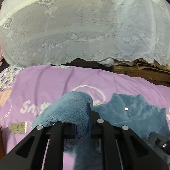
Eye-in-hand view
**Question:** Find the distance between the surface at <56, 95> and the camera. I need it in m.
**Answer:** 0.324 m

**Question:** quick q: the purple bed sheet located at <43, 83> under 0.3 m from the cam?
**Answer:** No

**Question:** How far from the camera would you say the surface at <77, 116> is in m?
**Answer:** 0.080 m

**Question:** How far away does the surface at <32, 87> sit from the point where this was shot in m?
**Answer:** 0.353 m

